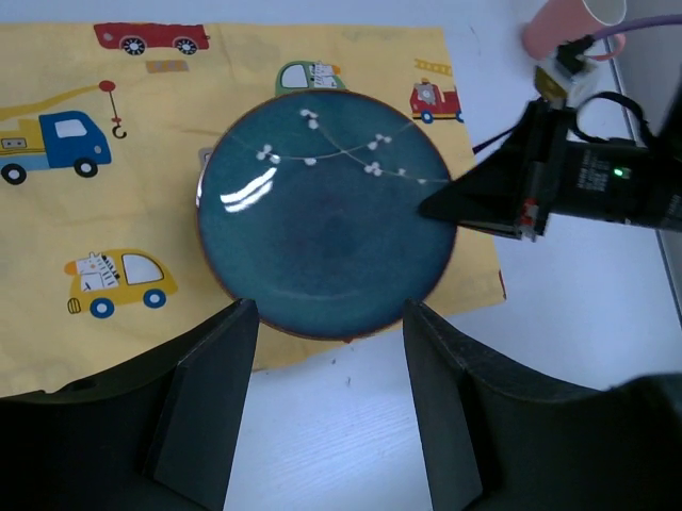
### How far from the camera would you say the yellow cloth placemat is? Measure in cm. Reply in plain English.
The photo places the yellow cloth placemat at a depth of 38.4 cm.

